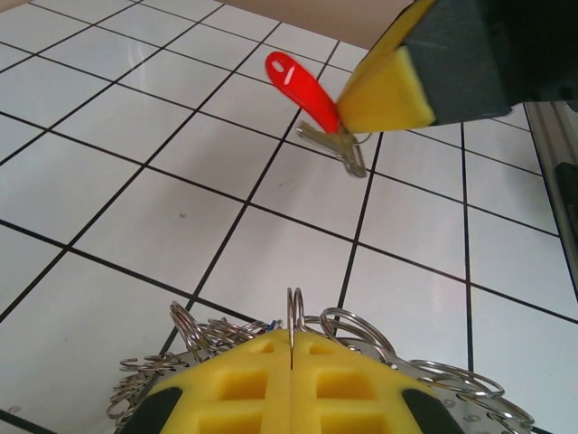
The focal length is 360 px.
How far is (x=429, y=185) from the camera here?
374mm

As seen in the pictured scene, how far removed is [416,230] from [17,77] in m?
0.434

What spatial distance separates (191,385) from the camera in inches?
2.60

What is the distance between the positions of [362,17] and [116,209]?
1.695 feet

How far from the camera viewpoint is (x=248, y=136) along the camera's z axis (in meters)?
0.376

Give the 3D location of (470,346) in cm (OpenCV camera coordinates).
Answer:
(13.5, 9.4, 26.2)

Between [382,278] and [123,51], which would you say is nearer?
[382,278]

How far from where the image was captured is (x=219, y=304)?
250mm

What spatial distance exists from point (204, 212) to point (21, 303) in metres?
0.139

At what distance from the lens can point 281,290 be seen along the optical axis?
265 millimetres

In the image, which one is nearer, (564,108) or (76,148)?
(76,148)

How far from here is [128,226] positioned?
27.8 centimetres

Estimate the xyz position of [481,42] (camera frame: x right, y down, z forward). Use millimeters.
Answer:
(76, -69, 138)

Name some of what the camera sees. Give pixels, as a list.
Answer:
- keyring (361, 330)

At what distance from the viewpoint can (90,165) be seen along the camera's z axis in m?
0.311

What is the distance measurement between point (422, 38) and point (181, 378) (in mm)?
141

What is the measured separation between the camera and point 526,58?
0.478 feet

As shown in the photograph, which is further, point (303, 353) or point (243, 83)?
point (243, 83)
